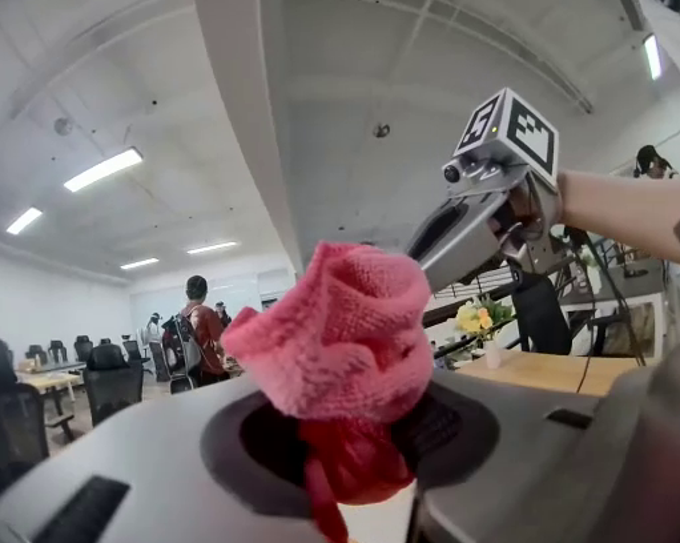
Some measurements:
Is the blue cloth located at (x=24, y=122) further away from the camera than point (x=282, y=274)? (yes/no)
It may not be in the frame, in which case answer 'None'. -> None
Find the cloth and give the pixel. It may not be in the frame, in which case answer 'None'. -> (x=349, y=334)
